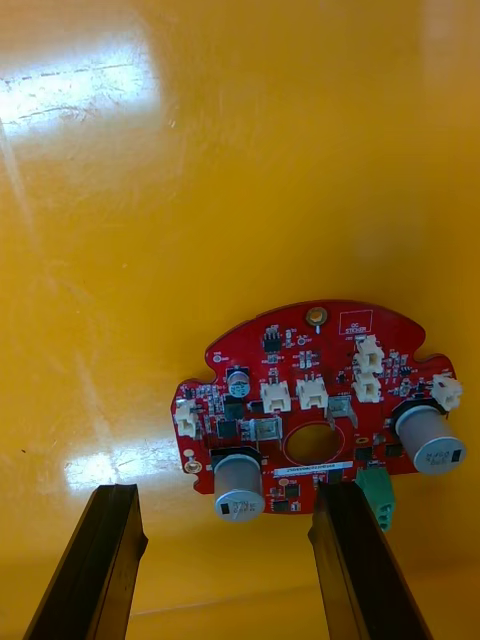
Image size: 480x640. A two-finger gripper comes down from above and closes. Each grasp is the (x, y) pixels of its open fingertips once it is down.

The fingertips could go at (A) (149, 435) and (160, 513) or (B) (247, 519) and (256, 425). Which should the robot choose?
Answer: B

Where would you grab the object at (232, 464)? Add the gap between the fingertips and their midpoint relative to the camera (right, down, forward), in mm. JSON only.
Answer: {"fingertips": [[172, 471], [295, 481]], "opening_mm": 43, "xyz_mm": [2, 56, 133]}

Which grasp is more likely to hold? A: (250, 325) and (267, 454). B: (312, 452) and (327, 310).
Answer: B

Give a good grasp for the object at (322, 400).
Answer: [[292, 351], [293, 425]]

